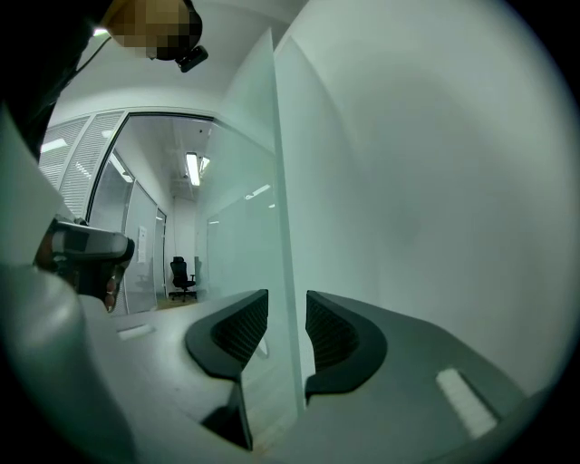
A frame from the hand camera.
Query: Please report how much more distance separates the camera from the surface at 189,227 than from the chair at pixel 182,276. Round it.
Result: 0.6 metres
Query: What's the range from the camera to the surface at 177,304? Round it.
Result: 2.2 metres
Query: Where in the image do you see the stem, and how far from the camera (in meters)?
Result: No stem in view
